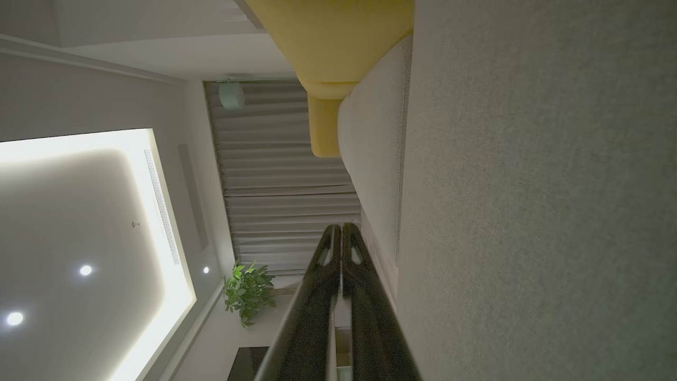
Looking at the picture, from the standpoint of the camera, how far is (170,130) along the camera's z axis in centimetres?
312.0

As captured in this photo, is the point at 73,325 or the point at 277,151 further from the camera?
the point at 277,151

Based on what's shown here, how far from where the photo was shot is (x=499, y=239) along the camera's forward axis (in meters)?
0.173

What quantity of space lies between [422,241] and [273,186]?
148.65 inches

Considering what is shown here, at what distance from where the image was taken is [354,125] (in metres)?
1.176

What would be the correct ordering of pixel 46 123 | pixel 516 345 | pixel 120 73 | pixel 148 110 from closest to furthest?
pixel 516 345 < pixel 46 123 < pixel 120 73 < pixel 148 110

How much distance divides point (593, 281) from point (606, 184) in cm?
4.4

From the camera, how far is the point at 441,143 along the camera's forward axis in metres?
0.250

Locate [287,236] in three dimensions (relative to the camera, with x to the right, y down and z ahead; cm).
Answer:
(-81.1, 38.6, 416.0)

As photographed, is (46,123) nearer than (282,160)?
Yes

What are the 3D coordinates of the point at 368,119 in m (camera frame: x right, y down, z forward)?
(0.090, -0.280, 0.788)

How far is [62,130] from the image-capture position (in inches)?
71.04

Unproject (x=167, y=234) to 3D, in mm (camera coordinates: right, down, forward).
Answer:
(-2071, 274, 3136)

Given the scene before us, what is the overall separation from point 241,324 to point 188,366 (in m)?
0.736

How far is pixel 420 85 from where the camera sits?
12.30 inches

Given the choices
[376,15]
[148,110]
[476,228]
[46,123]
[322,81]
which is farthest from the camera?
[148,110]

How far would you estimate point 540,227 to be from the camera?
141 mm

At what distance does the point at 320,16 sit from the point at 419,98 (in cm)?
33.7

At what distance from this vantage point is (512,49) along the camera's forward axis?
153mm

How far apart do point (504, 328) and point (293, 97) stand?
12.441 ft

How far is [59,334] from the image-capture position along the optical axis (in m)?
1.854

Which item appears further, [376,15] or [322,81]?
[322,81]

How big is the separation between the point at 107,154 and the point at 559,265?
319.4 centimetres
